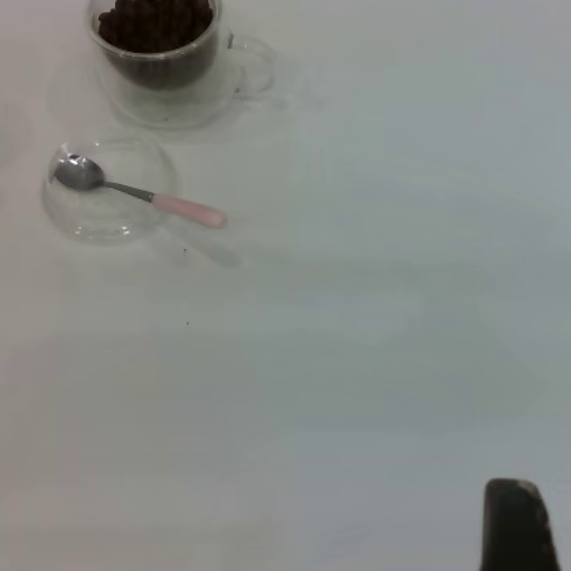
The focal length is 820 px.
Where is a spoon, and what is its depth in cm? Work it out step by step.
Location: (79, 172)
Edges: (56, 166), (226, 222)
Size in the image = √((226 - 56)² + (222 - 166)²) = 179 px
Real size ≈ 12.5 cm
Distance = focal length × real size / size in the image = 820 × 12.5 / 179 = 57.3 cm
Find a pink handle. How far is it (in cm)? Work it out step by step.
Location: (184, 209)
Edges: (153, 198), (226, 222)
Size in the image = √((226 - 153)² + (222 - 198)²) = 77 px
Real size ≈ 5.4 cm
Distance = focal length × real size / size in the image = 820 × 5.4 / 77 = 57.5 cm
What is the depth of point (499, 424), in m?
0.49
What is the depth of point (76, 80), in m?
0.61
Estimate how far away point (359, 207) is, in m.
0.56
